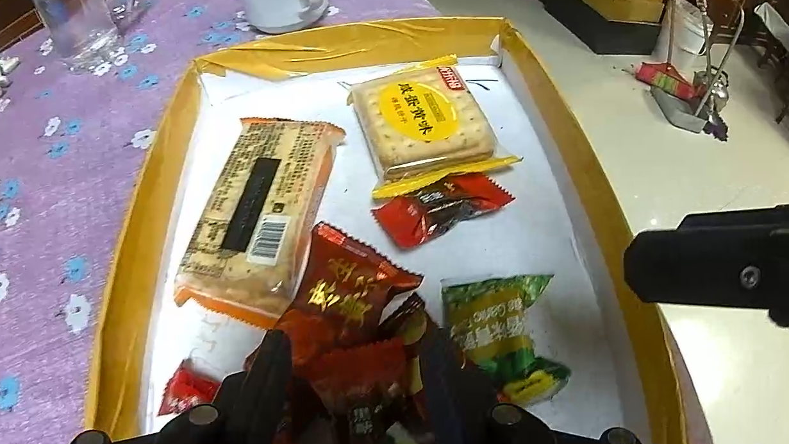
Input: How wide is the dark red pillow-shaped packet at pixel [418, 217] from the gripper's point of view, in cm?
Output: About 2.5 cm
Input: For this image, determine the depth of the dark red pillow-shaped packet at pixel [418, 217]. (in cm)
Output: About 18.6 cm
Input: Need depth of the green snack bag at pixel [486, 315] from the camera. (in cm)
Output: About 14.7 cm
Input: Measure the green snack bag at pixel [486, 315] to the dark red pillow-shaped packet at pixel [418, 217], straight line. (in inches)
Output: About 2.4 in
